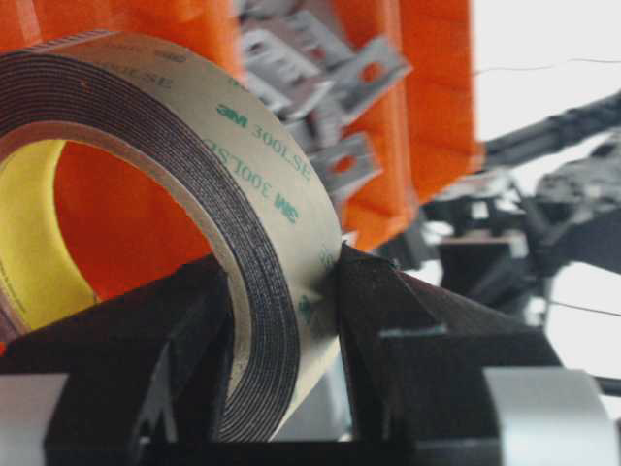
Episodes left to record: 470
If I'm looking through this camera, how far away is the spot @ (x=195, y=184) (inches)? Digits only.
4.8
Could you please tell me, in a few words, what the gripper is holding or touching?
A roll of tape
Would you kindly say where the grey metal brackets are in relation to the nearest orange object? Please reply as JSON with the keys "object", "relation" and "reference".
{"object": "grey metal brackets", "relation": "in", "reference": "orange bin"}
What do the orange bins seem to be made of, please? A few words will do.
Plastic
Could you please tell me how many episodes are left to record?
There are 470 episodes left to record.
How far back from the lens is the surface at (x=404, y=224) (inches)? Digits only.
11.2
